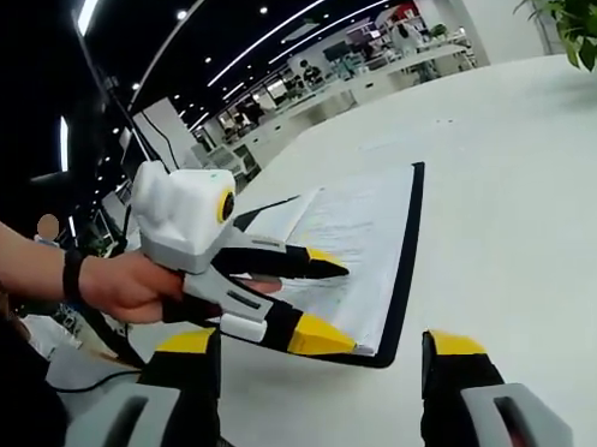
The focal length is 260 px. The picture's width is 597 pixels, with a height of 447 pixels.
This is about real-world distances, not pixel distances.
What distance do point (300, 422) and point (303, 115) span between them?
3082 mm

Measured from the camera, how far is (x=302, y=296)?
270 millimetres

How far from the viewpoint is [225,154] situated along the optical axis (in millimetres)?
3286

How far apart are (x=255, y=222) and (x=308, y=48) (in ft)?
19.888

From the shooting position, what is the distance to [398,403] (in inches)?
5.31

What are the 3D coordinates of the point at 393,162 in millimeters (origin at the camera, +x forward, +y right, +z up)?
(423, 168, 109)

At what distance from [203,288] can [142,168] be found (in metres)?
0.095

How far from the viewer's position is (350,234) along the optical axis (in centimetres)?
31.3

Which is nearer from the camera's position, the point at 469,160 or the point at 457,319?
the point at 457,319

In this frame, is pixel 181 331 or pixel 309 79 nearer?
pixel 181 331

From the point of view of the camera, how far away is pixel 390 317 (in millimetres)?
196

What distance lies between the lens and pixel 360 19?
15.489ft

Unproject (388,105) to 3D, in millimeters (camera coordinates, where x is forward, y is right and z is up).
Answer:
(812, 321, 433)

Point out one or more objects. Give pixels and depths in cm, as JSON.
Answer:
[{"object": "folder", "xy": [409, 244], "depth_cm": 25.0}]

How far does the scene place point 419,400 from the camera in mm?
127

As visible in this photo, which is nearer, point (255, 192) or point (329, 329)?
point (329, 329)

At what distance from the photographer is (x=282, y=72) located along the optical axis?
5.137m
